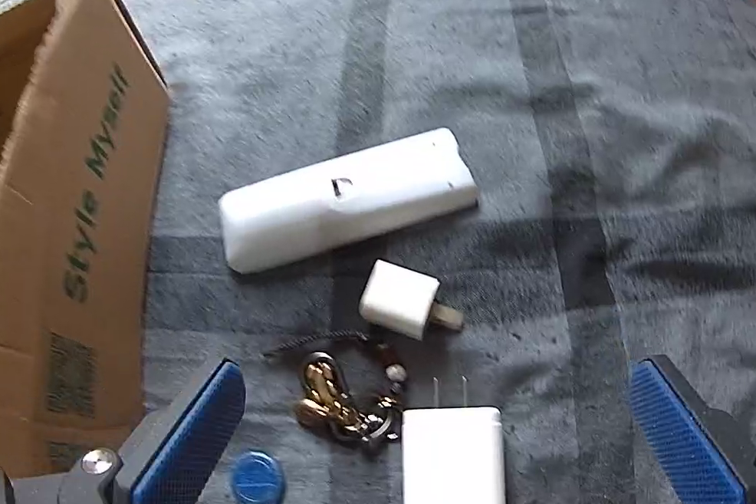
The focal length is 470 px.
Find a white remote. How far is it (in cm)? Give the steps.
Pixel: (346, 210)
Endpoints: (222, 239), (464, 163)
Size in the image = √((464 − 222)² + (239 − 163)²) = 254 px
True size ≈ 13.2 cm
Depth = focal length × true size ÷ size in the image = 470 × 13.2 ÷ 254 = 24.4 cm
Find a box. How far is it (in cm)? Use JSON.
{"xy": [90, 183], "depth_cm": 17.5}
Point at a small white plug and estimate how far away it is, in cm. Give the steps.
Pixel: (400, 294)
Endpoints: (365, 287), (463, 322)
Size in the image = √((463 − 365)² + (322 − 287)²) = 104 px
True size ≈ 4.7 cm
Depth = focal length × true size ÷ size in the image = 470 × 4.7 ÷ 104 = 21.2 cm
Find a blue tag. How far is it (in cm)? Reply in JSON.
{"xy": [256, 482], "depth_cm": 18.0}
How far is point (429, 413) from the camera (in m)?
0.185
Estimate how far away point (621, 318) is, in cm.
21.8
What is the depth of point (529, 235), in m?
0.238
